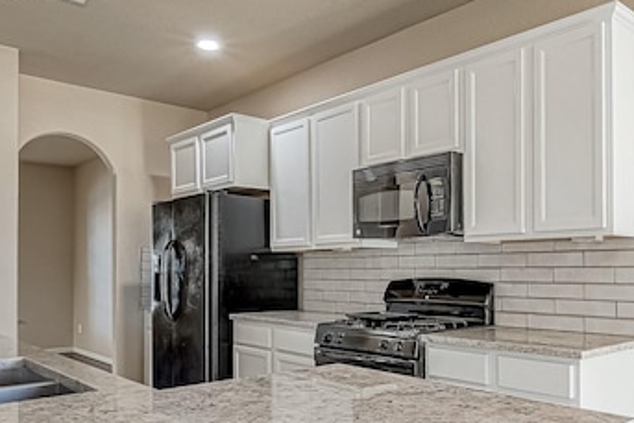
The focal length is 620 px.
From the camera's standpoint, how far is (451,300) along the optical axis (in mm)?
3361

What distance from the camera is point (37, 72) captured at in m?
4.96

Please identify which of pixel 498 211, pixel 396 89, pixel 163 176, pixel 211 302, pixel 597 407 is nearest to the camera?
pixel 597 407

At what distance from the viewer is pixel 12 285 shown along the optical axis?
441cm

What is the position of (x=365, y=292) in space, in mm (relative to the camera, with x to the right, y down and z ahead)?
(321, 539, 4061)

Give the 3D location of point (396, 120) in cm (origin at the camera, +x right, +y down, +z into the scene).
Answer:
(44, -49, 344)

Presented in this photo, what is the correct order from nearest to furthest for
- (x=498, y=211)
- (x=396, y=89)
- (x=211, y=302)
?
(x=498, y=211)
(x=396, y=89)
(x=211, y=302)

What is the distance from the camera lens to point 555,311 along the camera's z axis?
2.93m

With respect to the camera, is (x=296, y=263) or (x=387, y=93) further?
(x=296, y=263)

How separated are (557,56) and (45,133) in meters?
3.97

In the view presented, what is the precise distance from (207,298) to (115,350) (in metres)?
1.77

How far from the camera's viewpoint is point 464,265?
339 centimetres

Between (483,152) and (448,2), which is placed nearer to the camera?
(483,152)

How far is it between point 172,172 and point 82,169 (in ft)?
14.1

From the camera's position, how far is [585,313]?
2798mm

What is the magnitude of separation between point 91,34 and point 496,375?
3.26 metres

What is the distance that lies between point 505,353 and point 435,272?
3.66 ft

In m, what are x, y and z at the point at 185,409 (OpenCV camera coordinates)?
(-0.26, 0.40, 1.25)

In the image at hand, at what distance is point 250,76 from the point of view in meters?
4.92

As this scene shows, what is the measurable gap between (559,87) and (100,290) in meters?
6.82

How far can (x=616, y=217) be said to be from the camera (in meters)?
2.48

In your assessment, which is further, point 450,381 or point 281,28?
point 281,28

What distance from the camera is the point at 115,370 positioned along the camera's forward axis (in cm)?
554
